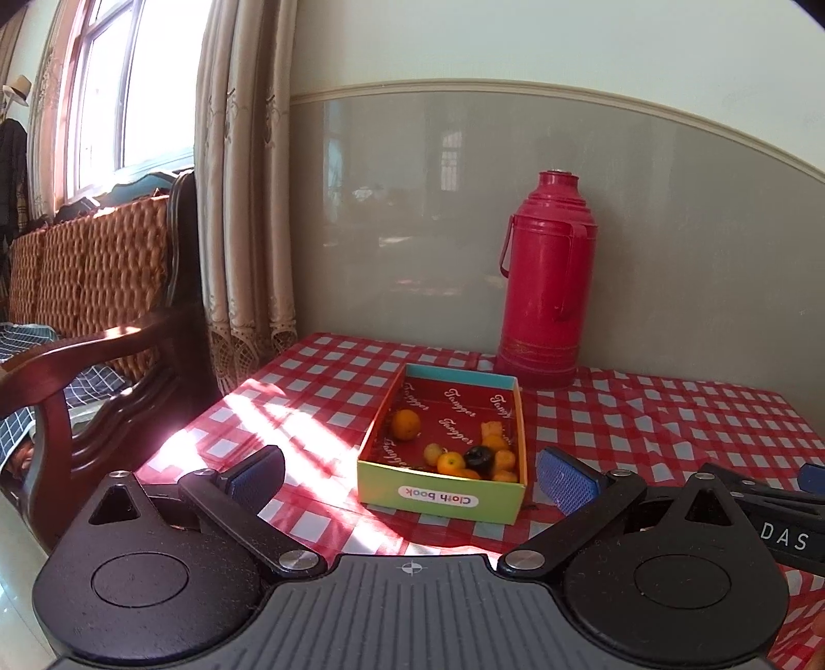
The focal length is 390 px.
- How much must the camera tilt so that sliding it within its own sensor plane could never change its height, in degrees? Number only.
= 70
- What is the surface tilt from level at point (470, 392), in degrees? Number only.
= 82
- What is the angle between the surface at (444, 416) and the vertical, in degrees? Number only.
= 88
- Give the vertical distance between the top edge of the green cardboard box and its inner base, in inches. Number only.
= 2.1
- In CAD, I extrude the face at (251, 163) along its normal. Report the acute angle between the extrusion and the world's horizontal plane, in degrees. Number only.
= 1
